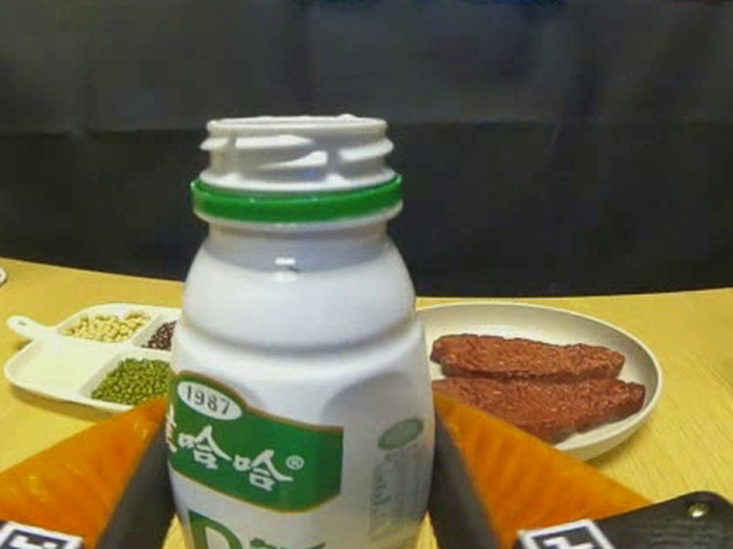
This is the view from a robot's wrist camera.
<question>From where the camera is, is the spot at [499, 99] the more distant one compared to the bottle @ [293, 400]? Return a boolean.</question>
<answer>True</answer>
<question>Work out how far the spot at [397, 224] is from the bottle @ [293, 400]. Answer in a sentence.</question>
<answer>The distance from the spot at [397, 224] to the bottle @ [293, 400] is 561 mm.</answer>
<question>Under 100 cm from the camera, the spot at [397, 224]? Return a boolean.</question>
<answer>True</answer>
